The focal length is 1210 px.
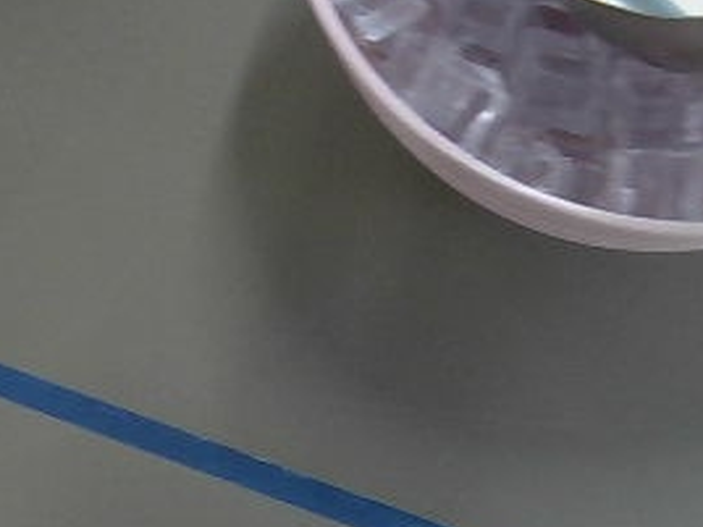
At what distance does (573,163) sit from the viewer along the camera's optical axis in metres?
0.341

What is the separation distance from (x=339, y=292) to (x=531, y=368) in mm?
64

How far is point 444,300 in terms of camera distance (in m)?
0.382

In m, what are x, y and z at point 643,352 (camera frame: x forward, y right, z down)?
(0.376, 0.091, 0.028)

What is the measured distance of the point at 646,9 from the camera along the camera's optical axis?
0.306 meters

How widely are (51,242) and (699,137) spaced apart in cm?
19.9

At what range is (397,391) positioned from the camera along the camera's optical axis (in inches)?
14.71

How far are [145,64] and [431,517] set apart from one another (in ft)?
0.570

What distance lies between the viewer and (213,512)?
1.195ft

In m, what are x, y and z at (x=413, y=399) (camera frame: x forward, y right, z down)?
(0.373, 0.019, 0.042)

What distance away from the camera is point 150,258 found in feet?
1.267

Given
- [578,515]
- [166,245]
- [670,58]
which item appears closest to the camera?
[670,58]

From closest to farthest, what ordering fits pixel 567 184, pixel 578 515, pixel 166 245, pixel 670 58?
pixel 670 58 → pixel 567 184 → pixel 578 515 → pixel 166 245

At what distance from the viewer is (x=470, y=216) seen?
389 mm

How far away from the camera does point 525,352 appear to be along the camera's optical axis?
0.377 meters

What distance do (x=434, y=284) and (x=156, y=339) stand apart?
89mm

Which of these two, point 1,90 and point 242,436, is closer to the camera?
point 242,436

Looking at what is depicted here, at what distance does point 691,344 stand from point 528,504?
0.072 metres

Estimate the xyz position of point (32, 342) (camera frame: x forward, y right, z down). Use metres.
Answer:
(0.379, -0.100, 0.025)

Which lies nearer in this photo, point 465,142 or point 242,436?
point 465,142

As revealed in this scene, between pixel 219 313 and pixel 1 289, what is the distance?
69mm

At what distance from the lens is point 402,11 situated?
0.352 metres
